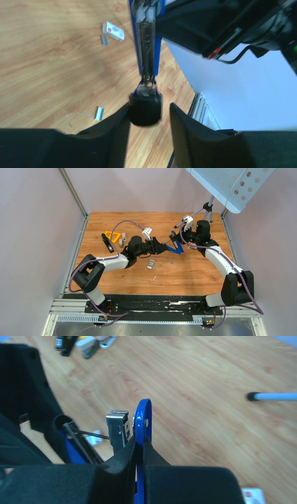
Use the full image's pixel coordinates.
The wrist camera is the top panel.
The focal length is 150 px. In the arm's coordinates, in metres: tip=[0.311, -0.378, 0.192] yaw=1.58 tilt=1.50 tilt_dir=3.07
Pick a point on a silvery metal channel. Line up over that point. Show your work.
Silvery metal channel: at (147, 45)
Spot straight below the gripper: (76, 136)
Gap right in the image ≈ -0.042 m (as if seen from straight overhead; perspective puts the point's pixel right of the landing spot)
Gap up in the image ≈ 0.022 m
Image right, in the arm's axes = (cos(yaw), sin(yaw)) = (cos(1.58), sin(1.58)) = (-0.009, 1.000)
Image up, in the arm's axes = (-sin(yaw), cos(yaw)) = (-1.000, -0.009)
Move = gap right · image right + gap up · image up = -0.042 · (-0.009, 1.000) + 0.022 · (-1.000, -0.009) = (-0.022, -0.042) m
Goal = tip + move = (0.311, -0.378) + (-0.022, -0.042) = (0.289, -0.420) m
Distance to move = √((-0.022)² + (-0.042)²) = 0.047 m
Lined up already (within 0.02 m)? 0.047 ≥ 0.02, so no
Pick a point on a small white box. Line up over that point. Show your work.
Small white box: at (113, 30)
Spot straight below the gripper: (76, 136)
Gap right in the image ≈ 0.005 m
Gap up in the image ≈ 0.259 m
Image right, in the arm's axes = (cos(yaw), sin(yaw)) = (cos(1.58), sin(1.58)) = (-0.009, 1.000)
Image up, in the arm's axes = (-sin(yaw), cos(yaw)) = (-1.000, -0.009)
Move = gap right · image right + gap up · image up = 0.005 · (-0.009, 1.000) + 0.259 · (-1.000, -0.009) = (-0.259, 0.003) m
Goal = tip + move = (0.311, -0.378) + (-0.259, 0.003) = (0.052, -0.375) m
Distance to move = √((-0.259)² + 0.003²) = 0.259 m
Lined up already (within 0.02 m)? 0.259 ≥ 0.02, so no
